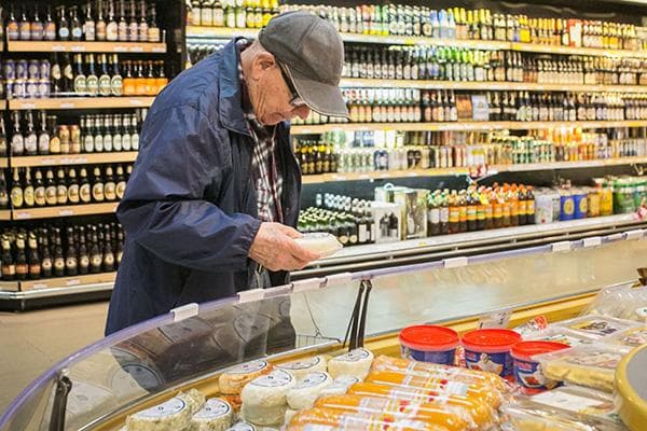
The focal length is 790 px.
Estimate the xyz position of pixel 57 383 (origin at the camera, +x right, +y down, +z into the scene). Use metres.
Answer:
(-0.47, 0.30, 1.40)

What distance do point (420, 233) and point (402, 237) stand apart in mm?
192

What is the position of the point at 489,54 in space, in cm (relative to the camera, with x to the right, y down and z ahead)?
(160, -156, 765)

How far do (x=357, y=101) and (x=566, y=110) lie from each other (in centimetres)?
276

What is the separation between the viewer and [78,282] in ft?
18.9

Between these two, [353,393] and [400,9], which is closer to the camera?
[353,393]

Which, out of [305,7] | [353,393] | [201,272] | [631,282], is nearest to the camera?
[353,393]

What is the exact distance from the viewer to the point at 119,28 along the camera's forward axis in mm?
5828

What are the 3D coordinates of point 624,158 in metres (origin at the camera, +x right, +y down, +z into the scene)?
(3.40, -0.64, 8.91)

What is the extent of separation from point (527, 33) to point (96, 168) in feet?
14.6

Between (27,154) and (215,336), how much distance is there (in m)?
4.37

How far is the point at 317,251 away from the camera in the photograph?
202cm

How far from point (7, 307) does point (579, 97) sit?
6.14 m

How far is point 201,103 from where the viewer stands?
2.05m

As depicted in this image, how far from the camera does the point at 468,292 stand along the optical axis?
8.84 ft

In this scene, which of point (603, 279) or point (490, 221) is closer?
point (603, 279)

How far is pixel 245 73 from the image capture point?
7.23 feet

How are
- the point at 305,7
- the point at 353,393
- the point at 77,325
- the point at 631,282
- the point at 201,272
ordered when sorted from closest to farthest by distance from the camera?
the point at 353,393 < the point at 201,272 < the point at 631,282 < the point at 77,325 < the point at 305,7

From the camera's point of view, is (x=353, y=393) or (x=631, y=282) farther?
(x=631, y=282)

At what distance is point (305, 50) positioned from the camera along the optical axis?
201 centimetres

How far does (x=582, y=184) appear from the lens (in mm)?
9070

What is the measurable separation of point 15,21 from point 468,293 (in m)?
4.31

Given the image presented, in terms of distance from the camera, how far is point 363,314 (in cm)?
202
